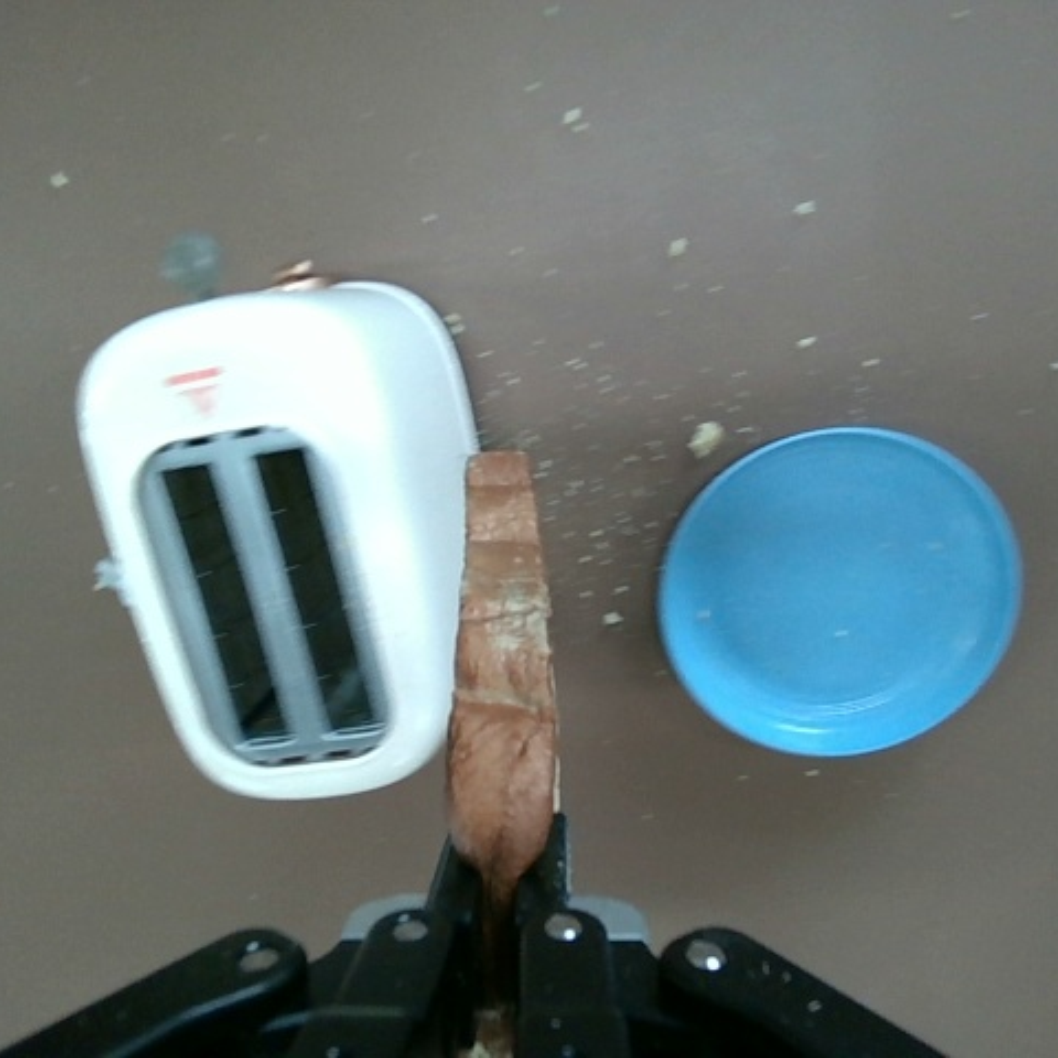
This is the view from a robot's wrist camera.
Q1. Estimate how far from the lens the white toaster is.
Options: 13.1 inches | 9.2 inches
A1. 13.1 inches

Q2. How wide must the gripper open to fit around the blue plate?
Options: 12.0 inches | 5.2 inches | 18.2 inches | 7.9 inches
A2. 7.9 inches

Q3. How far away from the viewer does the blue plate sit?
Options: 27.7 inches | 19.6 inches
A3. 19.6 inches

